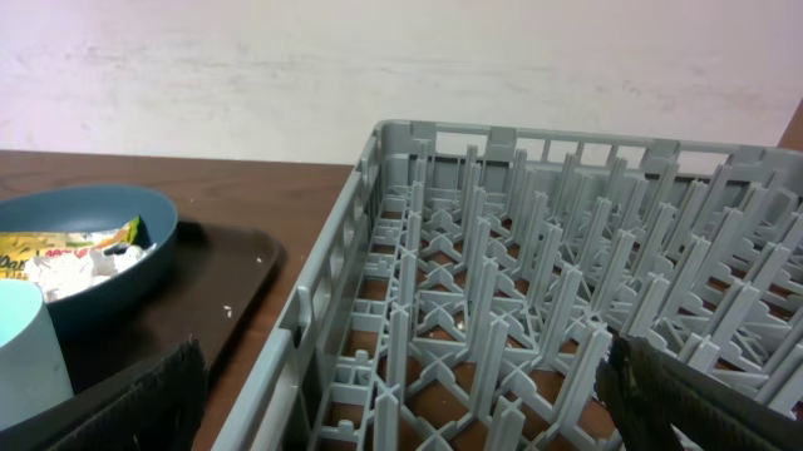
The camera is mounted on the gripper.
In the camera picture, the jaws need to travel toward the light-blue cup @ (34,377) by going down.
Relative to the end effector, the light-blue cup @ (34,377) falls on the left.
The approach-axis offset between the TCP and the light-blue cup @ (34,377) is 9.0 cm.
